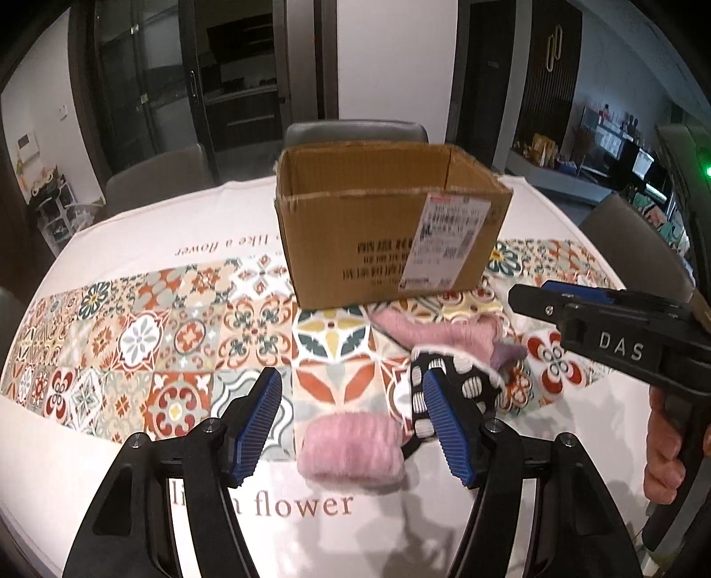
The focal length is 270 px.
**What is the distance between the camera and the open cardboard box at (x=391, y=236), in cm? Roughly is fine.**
25 cm

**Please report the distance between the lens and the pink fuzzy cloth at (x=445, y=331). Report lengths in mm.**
245 mm

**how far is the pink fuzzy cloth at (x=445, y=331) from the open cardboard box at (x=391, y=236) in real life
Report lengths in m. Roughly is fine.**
0.10 m

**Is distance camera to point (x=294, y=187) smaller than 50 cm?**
yes

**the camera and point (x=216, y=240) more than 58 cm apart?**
no

